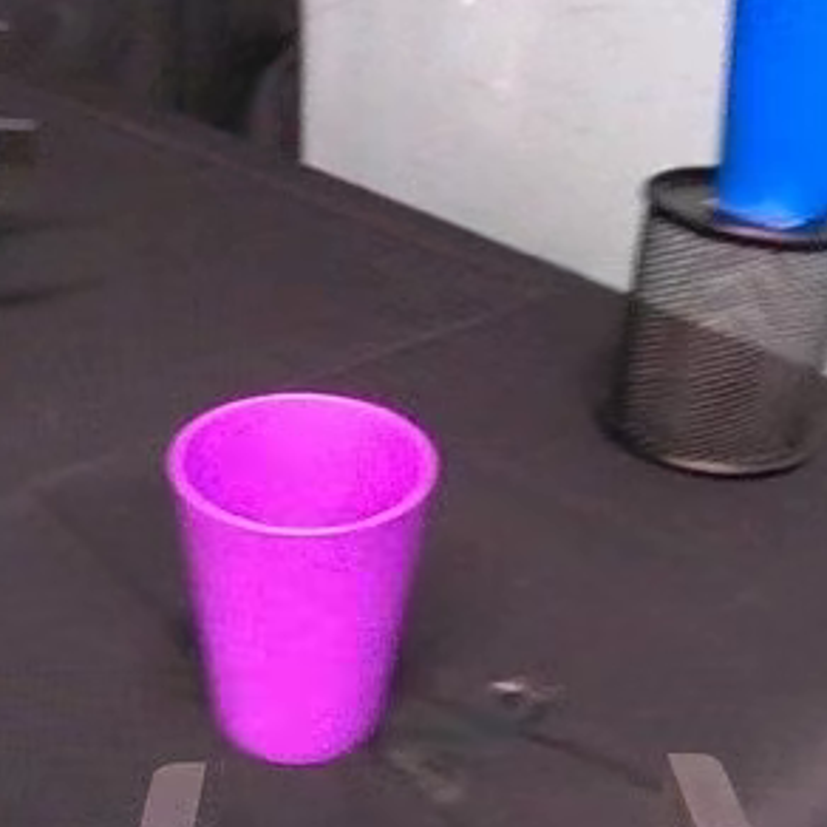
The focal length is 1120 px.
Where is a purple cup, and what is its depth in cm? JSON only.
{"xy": [304, 491], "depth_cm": 31.1}
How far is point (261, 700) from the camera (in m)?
0.280
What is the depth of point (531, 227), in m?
0.978
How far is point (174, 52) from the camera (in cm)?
102.8
